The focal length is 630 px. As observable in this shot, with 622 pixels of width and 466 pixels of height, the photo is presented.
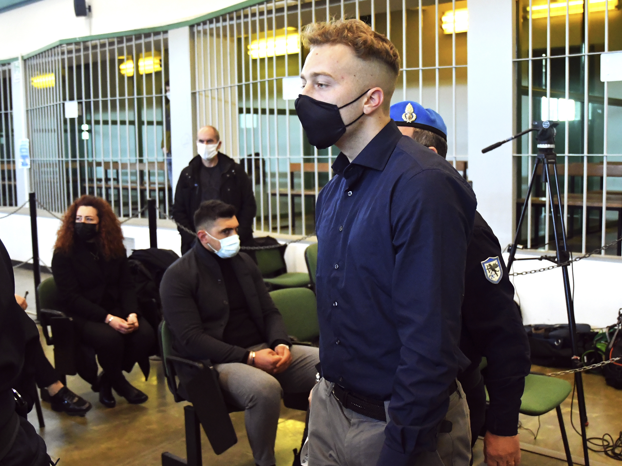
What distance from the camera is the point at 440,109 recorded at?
7742mm

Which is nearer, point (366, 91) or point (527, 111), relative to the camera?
point (366, 91)

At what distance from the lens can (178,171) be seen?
24.7 ft

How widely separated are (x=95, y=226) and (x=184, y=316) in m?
1.45

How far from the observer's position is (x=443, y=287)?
4.36 feet

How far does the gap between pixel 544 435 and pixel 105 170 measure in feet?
22.8

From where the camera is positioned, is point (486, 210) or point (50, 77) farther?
point (50, 77)

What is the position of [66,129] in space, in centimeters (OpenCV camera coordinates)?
(-397, -167, 1015)

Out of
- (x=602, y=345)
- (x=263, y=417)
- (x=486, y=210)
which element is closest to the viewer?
(x=263, y=417)

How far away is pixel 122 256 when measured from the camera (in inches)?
174

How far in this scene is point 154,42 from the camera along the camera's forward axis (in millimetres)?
8167

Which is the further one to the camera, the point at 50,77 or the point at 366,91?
the point at 50,77

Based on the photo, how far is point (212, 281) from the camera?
11.3ft

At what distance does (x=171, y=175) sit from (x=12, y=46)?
4.68 m

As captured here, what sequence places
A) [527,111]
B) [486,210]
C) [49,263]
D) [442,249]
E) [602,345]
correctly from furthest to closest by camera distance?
[49,263] > [527,111] > [486,210] > [602,345] > [442,249]

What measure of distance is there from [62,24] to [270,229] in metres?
5.29

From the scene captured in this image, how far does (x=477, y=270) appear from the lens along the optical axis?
5.33 feet

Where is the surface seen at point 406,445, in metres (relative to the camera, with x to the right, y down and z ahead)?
(0.20, 0.44, 1.32)

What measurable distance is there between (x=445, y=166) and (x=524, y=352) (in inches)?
22.4

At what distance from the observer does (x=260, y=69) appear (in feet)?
30.0

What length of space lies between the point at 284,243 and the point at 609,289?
2.88 metres

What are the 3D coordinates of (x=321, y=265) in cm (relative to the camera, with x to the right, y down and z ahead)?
(3, 8, 161)

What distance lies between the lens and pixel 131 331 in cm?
418
